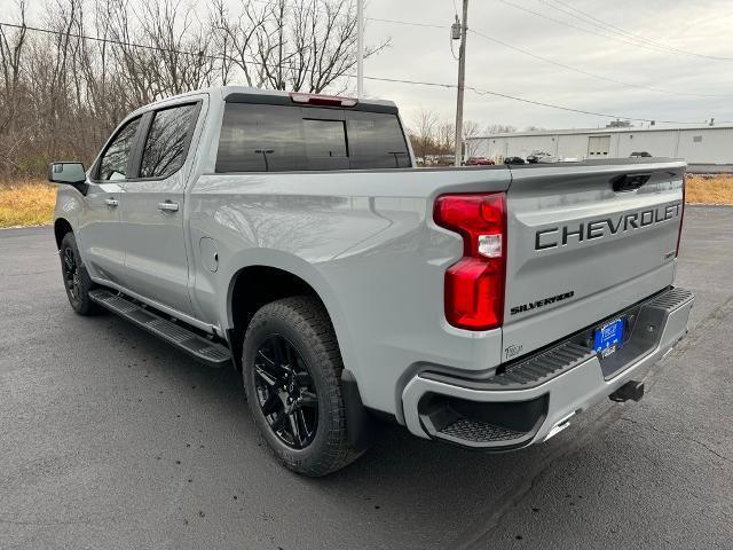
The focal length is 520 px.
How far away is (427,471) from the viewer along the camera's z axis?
2.71 meters

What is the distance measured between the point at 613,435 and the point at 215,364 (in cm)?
234

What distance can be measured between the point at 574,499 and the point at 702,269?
265 inches

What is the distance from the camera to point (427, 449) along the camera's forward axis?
2.92 m

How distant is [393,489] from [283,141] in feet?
7.18

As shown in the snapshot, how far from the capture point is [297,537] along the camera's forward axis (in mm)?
2225

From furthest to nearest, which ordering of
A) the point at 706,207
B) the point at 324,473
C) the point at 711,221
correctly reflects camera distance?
the point at 706,207
the point at 711,221
the point at 324,473

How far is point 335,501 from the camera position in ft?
8.11

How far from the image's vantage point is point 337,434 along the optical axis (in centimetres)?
233

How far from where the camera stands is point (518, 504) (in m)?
2.44

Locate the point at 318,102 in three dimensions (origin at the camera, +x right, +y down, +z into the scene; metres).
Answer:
(-0.32, -1.17, 3.56)

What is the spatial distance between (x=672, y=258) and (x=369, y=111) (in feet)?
7.41

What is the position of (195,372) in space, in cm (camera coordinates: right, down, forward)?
(-130, 74, 397)

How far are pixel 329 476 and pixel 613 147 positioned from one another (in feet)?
204

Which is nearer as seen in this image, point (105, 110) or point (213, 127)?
point (213, 127)

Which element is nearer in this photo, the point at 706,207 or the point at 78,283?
the point at 78,283

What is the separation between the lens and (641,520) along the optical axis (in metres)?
2.32

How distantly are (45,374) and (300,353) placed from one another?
8.67 feet

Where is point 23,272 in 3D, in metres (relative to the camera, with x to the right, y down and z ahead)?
(-5.09, -0.04, 7.77)

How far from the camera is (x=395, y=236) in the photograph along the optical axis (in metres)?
1.94

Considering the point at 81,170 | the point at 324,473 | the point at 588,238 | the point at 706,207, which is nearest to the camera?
the point at 588,238

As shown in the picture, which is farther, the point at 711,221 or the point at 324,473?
the point at 711,221

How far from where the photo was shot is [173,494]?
2506 millimetres
